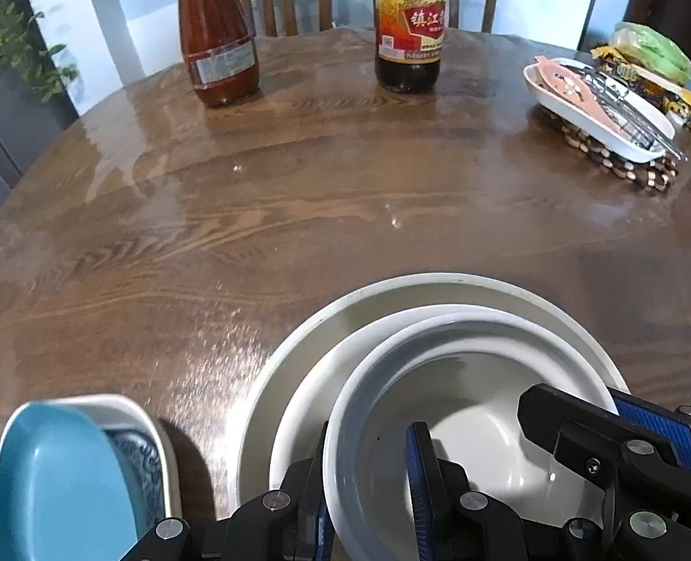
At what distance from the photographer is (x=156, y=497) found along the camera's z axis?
127mm

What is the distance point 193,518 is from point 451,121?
1.093 ft

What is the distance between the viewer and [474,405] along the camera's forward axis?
11.6 centimetres

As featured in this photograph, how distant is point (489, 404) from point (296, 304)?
0.11 metres

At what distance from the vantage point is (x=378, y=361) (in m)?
0.09

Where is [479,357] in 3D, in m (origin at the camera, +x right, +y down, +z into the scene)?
(0.040, 0.022, 0.100)

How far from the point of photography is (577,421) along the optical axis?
0.242 ft

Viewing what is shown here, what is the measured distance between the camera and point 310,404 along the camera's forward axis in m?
0.10

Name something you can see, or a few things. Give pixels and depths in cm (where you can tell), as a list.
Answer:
- grey bowl [465,408]: 11.7 cm
- white bowl [324,408]
- large plate [441,287]: 12.1 cm
- counter [324,203]: 23.1 cm
- white patterned dish [152,433]: 12.8 cm

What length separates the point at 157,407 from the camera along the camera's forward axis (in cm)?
16.3

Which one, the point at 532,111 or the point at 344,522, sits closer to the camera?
the point at 344,522

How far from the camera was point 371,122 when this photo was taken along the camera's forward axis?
0.933ft

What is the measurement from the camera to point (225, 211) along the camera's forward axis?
23.6 centimetres

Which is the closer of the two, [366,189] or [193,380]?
[193,380]

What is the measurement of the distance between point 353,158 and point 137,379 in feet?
0.67

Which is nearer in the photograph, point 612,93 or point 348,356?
point 348,356

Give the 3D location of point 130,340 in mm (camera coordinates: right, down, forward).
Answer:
(-130, 30, 187)

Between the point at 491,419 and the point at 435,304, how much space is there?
47 millimetres
